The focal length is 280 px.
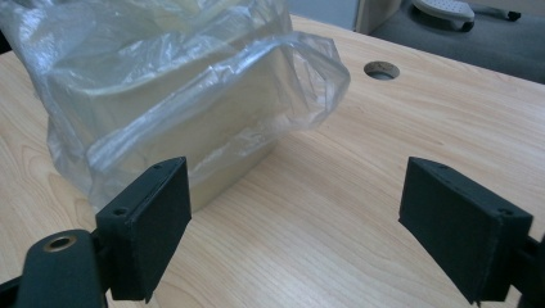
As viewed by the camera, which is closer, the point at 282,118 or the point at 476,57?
the point at 282,118

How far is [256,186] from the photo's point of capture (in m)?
0.276

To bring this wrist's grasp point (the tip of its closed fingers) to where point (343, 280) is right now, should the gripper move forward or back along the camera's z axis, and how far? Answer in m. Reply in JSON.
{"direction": "forward", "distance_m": 0.101}

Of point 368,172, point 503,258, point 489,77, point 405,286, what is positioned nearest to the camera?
point 503,258

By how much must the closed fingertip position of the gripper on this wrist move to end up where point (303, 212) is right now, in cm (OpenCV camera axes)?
(2.1, 4.7, 14.3)

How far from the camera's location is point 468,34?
1.600 metres

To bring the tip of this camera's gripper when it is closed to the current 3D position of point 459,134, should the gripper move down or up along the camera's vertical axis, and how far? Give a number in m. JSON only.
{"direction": "up", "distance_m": 0.029}

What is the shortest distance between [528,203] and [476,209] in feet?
0.846

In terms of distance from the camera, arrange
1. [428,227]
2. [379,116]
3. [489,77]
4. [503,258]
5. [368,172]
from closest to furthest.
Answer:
[503,258] < [428,227] < [368,172] < [379,116] < [489,77]

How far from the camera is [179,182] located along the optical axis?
0.288 ft

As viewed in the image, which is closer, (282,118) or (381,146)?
(282,118)

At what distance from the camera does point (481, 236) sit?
0.067m

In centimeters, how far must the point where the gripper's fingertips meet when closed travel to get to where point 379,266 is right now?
15.5

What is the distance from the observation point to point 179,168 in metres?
0.088

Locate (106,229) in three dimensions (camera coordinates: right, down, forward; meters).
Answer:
(-0.037, 0.017, 0.061)

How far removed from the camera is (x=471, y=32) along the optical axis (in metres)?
1.611

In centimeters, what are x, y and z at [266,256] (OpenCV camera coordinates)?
(-0.4, 8.4, 23.0)

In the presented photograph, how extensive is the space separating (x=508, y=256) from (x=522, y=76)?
1.747 m

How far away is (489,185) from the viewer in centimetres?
26.4

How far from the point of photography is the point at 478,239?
0.068 metres

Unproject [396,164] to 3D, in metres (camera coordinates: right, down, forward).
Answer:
(0.128, 0.011, 0.285)

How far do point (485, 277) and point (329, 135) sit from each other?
256 mm

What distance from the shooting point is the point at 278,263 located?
8.86 inches

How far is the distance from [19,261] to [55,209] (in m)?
0.049

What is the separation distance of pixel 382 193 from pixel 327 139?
8.5 cm

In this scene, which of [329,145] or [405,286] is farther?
[329,145]

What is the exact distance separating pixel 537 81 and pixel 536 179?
146.4 cm
